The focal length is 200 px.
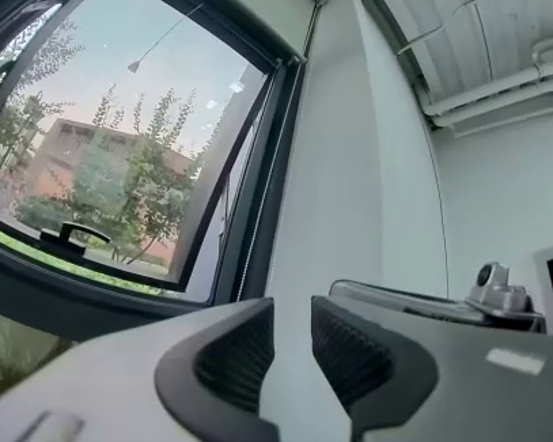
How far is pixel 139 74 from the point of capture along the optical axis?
414mm

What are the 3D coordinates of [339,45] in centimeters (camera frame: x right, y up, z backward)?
(18.5, 53.8, -48.1)

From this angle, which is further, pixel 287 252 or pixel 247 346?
pixel 287 252

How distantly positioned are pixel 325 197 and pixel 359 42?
1.527 ft

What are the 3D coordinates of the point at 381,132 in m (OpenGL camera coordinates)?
(0.181, 0.152, -0.309)

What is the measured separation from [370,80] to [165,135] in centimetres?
52.0

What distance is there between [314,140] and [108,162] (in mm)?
499

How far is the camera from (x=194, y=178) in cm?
55.3

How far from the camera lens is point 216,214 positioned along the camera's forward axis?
55.2 cm

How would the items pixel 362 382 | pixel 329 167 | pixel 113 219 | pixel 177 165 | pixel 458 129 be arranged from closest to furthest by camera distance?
pixel 362 382 → pixel 329 167 → pixel 113 219 → pixel 177 165 → pixel 458 129

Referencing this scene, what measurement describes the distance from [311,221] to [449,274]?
852 millimetres

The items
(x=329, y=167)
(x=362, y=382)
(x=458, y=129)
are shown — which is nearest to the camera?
(x=362, y=382)

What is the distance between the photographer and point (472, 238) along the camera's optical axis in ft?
3.708

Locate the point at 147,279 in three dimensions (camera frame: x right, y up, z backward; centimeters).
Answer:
(-32.6, -15.2, -47.6)

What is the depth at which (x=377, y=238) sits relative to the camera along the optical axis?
251 mm

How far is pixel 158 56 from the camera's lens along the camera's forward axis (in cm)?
43.1

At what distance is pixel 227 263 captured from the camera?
0.392 metres

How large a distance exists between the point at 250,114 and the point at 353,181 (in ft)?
1.354

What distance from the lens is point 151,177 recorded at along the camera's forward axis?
0.486 metres

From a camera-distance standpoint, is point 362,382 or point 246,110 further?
point 246,110

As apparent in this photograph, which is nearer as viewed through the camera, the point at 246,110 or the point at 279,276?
the point at 279,276

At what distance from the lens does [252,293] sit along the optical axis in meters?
0.376

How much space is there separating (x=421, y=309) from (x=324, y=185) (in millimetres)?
288
